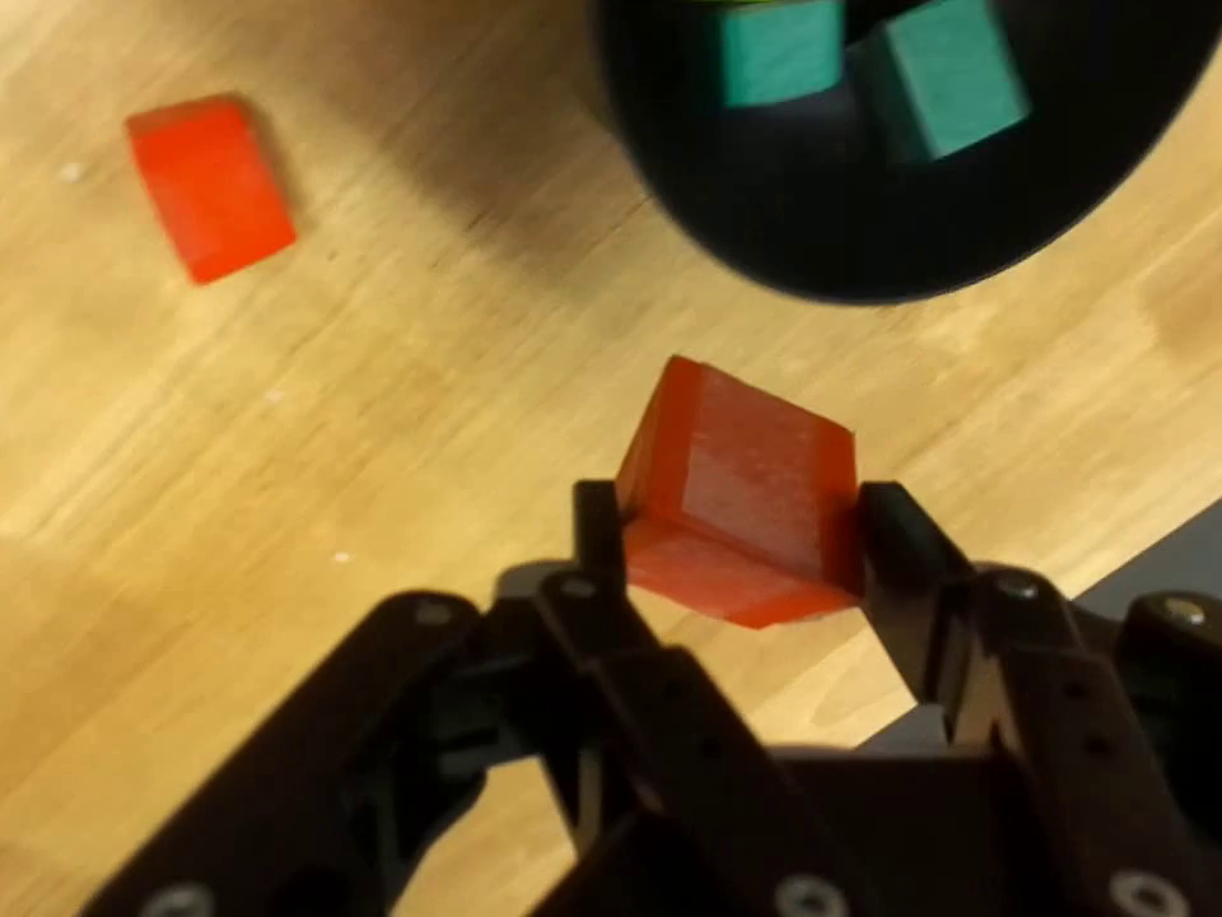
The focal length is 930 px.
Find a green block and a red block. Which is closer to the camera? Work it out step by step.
Green block: at (933, 55), depth: about 27.0 cm
Red block: at (736, 485), depth: about 15.8 cm
Compare the depths: 15.8 < 27.0
Closer: red block
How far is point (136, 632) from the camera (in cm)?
35.8
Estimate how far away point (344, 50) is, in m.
0.263
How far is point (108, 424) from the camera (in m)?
0.310
